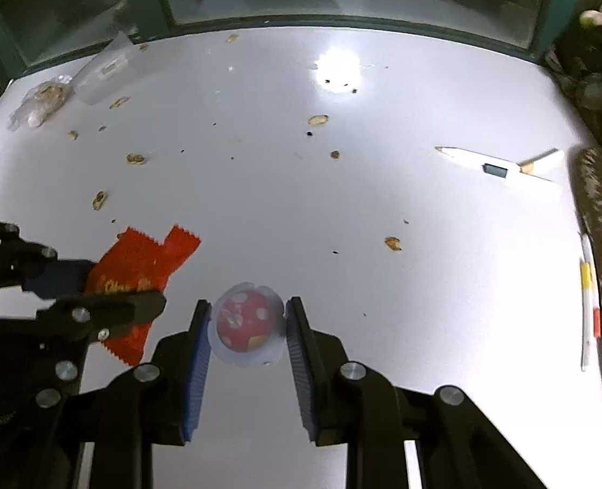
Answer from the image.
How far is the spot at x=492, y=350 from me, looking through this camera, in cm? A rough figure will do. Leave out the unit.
25
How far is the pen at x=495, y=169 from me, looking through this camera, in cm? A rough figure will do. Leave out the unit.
34
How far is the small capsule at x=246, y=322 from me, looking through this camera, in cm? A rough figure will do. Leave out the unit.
11
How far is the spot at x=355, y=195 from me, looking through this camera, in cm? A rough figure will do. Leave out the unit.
33
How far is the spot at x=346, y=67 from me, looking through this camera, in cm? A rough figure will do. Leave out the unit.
45
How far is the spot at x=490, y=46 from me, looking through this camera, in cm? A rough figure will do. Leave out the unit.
50
